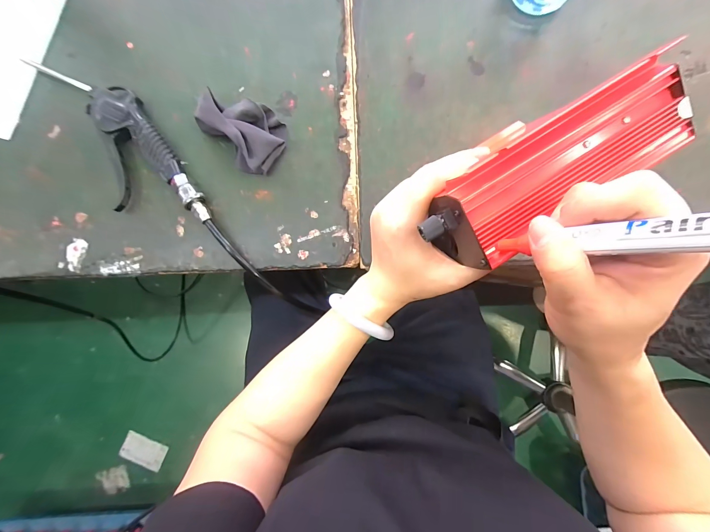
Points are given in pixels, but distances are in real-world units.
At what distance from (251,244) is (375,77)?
0.777ft

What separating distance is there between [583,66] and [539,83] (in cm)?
5.6

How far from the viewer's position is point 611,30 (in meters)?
0.347

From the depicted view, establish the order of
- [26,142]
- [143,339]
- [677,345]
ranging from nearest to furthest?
[26,142] → [677,345] → [143,339]

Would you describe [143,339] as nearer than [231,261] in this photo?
No

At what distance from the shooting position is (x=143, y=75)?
33.3 centimetres

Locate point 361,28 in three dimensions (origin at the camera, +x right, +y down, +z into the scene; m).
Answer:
(0.008, -0.275, 0.347)

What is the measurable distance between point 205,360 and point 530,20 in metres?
1.190

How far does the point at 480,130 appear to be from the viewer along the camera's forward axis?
0.339 metres

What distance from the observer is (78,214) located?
321mm

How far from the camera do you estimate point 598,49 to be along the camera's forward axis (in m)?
0.348

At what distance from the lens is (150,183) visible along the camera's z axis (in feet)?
1.076

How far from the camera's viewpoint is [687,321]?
543 millimetres

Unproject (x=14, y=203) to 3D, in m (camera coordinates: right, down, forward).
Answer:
(-0.351, -0.064, 0.310)

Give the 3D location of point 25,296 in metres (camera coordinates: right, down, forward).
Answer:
(-0.395, 0.036, 0.361)

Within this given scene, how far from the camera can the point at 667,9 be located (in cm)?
34.4

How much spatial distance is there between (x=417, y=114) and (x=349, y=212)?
0.136 metres

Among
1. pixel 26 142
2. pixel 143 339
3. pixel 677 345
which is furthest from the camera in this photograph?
pixel 143 339

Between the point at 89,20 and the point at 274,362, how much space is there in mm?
440

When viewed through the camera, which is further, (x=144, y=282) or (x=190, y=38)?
(x=144, y=282)

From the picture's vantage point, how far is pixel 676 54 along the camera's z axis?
0.347 meters

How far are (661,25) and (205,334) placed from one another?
1214 millimetres
